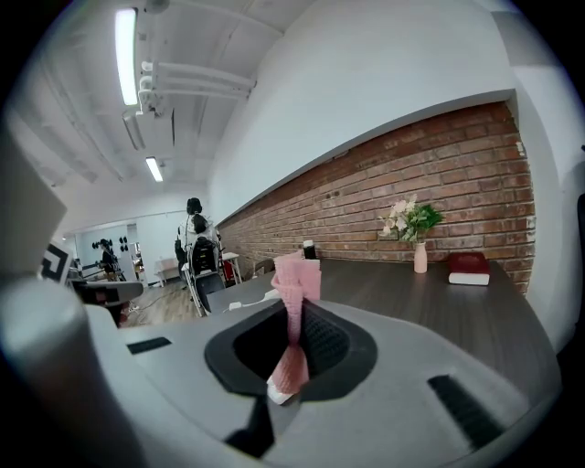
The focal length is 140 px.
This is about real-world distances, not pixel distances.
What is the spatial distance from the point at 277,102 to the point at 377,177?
3.376ft

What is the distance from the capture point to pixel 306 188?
1058 mm

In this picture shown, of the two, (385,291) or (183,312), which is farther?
(183,312)

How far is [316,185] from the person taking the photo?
976mm

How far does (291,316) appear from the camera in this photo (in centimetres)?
9.2

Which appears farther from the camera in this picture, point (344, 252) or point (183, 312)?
point (183, 312)

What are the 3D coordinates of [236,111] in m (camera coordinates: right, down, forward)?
(-0.868, -1.781, 1.626)

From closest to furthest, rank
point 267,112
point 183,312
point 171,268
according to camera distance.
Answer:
1. point 267,112
2. point 183,312
3. point 171,268

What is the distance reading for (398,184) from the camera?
57.4 cm

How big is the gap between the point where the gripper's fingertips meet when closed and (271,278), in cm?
75.0

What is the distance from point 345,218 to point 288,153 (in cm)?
62.7

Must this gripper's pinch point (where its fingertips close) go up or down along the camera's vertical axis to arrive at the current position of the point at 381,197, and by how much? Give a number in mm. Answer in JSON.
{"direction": "up", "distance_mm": 221}

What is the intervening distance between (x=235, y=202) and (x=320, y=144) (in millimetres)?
1642

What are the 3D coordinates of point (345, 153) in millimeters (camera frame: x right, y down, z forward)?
(322, -470, 756)

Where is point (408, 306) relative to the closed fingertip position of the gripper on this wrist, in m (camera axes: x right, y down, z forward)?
(0.346, 0.176, 0.201)

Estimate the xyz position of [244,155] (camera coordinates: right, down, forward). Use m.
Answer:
(-0.604, -0.907, 1.530)

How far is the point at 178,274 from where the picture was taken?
320.1cm

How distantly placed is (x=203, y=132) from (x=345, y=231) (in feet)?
9.97

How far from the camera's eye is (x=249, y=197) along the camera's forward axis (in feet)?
5.15

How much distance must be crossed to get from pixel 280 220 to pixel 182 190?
426.5 cm

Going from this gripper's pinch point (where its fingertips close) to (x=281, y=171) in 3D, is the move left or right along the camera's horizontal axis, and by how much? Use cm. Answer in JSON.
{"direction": "left", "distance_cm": 8.4}

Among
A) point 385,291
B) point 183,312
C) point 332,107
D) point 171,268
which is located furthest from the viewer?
point 171,268

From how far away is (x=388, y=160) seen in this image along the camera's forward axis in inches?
22.90

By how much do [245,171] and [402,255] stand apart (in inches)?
67.90

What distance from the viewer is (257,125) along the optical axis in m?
1.22

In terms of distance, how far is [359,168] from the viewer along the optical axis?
0.71 metres

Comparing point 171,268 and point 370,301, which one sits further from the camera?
point 171,268
